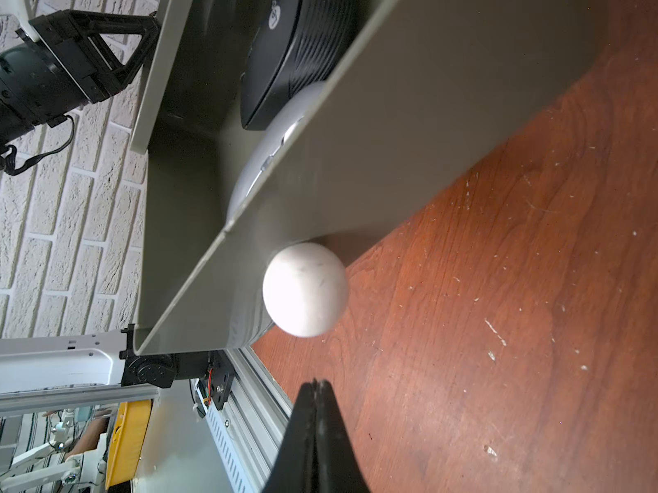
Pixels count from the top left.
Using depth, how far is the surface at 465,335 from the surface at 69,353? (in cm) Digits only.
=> 51.9
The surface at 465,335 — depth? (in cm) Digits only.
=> 20.7
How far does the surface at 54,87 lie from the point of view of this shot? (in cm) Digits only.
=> 25.0
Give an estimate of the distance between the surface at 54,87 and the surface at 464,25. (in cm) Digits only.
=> 36.3
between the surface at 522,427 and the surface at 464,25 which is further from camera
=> surface at 522,427
